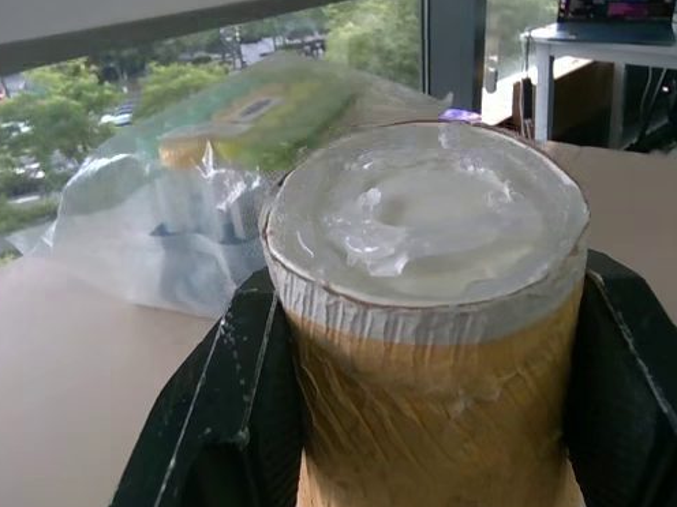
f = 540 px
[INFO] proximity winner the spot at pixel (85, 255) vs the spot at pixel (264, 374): The spot at pixel (264, 374)
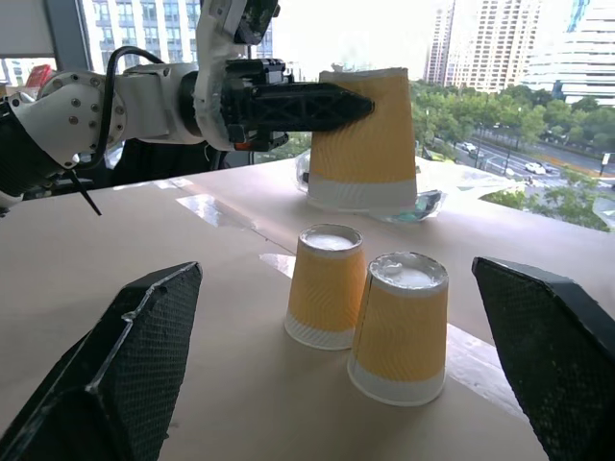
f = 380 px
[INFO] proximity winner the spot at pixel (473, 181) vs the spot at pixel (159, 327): The spot at pixel (159, 327)
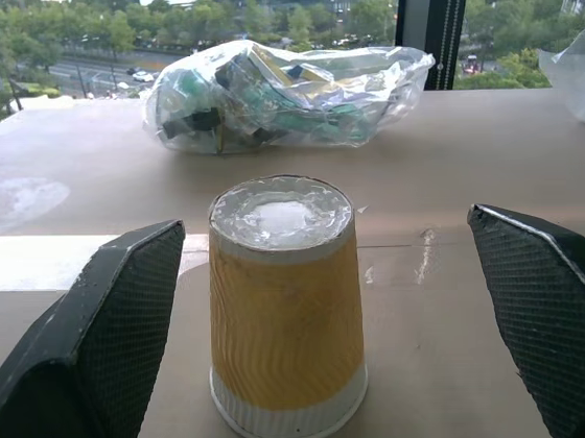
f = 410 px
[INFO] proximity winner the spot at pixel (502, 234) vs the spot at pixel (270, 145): The spot at pixel (502, 234)
